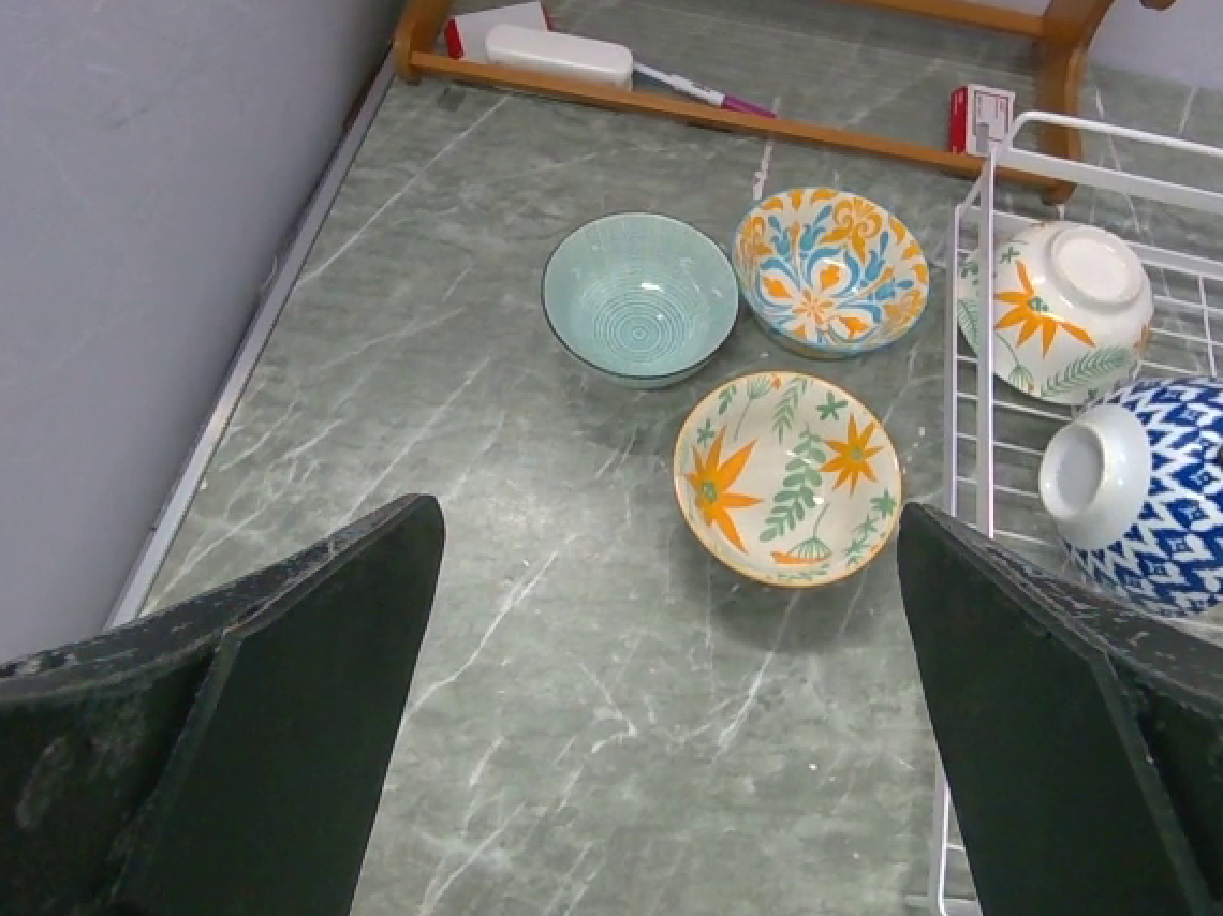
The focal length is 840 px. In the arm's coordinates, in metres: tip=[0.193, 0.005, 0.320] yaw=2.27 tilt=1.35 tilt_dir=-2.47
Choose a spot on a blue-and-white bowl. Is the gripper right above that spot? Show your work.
Blue-and-white bowl: pixel (1163, 530)
Going straight down, the gripper lands at: (609, 730)
Gap right in the image ≈ 0.228 m
Gap up in the image ≈ 0.068 m
Image right, in the arm's axes = (cos(yaw), sin(yaw)) = (cos(2.27), sin(2.27)) = (-0.644, 0.765)
Image up, in the arm's axes = (-sin(yaw), cos(yaw)) = (-0.765, -0.644)
Move = gap right × image right + gap up × image up = 0.228 × (-0.644, 0.765) + 0.068 × (-0.765, -0.644) = (-0.199, 0.131) m
New position = tip + move = (0.193, 0.005) + (-0.199, 0.131) = (-0.006, 0.136) m
Distance to move = √((-0.199)² + 0.131²) = 0.238 m
Lined up (within 0.02 m)? 0.238 ≥ 0.02, so no
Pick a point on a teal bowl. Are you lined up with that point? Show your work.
Teal bowl: pixel (640, 286)
Going straight down, the gripper lands at: (609, 730)
Gap right in the image ≈ 0.006 m
Gap up in the image ≈ 0.247 m
Image right, in the arm's axes = (cos(yaw), sin(yaw)) = (cos(2.27), sin(2.27)) = (-0.644, 0.765)
Image up, in the arm's axes = (-sin(yaw), cos(yaw)) = (-0.765, -0.644)
Move = gap right × image right + gap up × image up = 0.006 × (-0.644, 0.765) + 0.247 × (-0.765, -0.644) = (-0.193, -0.154) m
New position = tip + move = (0.193, 0.005) + (-0.193, -0.154) = (0.000, -0.149) m
Distance to move = √((-0.193)² + (-0.154)²) = 0.247 m
Lined up (within 0.02 m)? 0.247 ≥ 0.02, so no
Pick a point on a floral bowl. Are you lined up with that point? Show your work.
Floral bowl: pixel (831, 269)
Going straight down, the gripper lands at: (609, 730)
Gap right in the image ≈ 0.133 m
Gap up in the image ≈ 0.287 m
Image right, in the arm's axes = (cos(yaw), sin(yaw)) = (cos(2.27), sin(2.27)) = (-0.644, 0.765)
Image up, in the arm's axes = (-sin(yaw), cos(yaw)) = (-0.765, -0.644)
Move = gap right × image right + gap up × image up = 0.133 × (-0.644, 0.765) + 0.287 × (-0.765, -0.644) = (-0.305, -0.083) m
New position = tip + move = (0.193, 0.005) + (-0.305, -0.083) = (-0.112, -0.078) m
Distance to move = √((-0.305)² + (-0.083)²) = 0.316 m
Lined up (within 0.02 m)? 0.316 ≥ 0.02, so no
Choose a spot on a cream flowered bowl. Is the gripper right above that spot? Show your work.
Cream flowered bowl: pixel (788, 468)
Going straight down, the gripper lands at: (609, 730)
Gap right in the image ≈ 0.096 m
Gap up in the image ≈ 0.144 m
Image right, in the arm's axes = (cos(yaw), sin(yaw)) = (cos(2.27), sin(2.27)) = (-0.644, 0.765)
Image up, in the arm's axes = (-sin(yaw), cos(yaw)) = (-0.765, -0.644)
Move = gap right × image right + gap up × image up = 0.096 × (-0.644, 0.765) + 0.144 × (-0.765, -0.644) = (-0.172, -0.019) m
New position = tip + move = (0.193, 0.005) + (-0.172, -0.019) = (0.021, -0.014) m
Distance to move = √((-0.172)² + (-0.019)²) = 0.173 m
Lined up (within 0.02 m)? 0.173 ≥ 0.02, so no
